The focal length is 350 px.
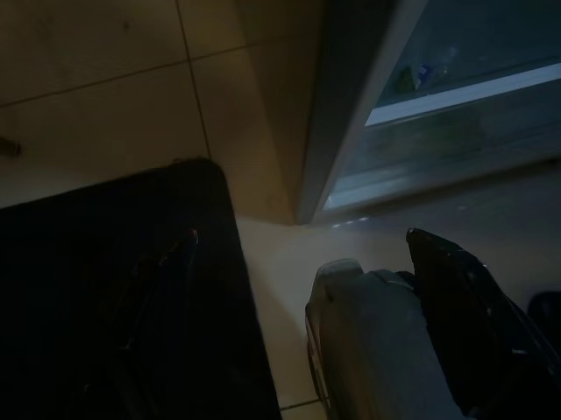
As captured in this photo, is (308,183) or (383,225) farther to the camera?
(383,225)

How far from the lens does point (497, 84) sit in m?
0.25

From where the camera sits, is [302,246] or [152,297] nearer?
[152,297]

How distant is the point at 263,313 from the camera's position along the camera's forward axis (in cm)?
52.5

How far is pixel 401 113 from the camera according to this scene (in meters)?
0.25

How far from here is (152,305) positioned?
0.08 meters

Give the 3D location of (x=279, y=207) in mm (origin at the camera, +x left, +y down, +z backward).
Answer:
(4, -3, -556)

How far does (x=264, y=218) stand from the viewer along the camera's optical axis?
553mm

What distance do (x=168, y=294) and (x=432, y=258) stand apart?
0.228 ft

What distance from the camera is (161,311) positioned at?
8.0 cm

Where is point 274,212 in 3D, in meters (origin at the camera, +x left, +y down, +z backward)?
(0.011, 0.004, -0.554)

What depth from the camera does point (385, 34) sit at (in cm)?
12.1

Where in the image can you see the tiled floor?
(131, 87)

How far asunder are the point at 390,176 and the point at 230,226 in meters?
0.25

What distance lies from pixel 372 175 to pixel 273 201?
6.81 inches

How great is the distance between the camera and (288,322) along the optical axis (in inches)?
20.53

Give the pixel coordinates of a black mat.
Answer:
[105,289]

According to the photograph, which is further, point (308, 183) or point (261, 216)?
point (261, 216)
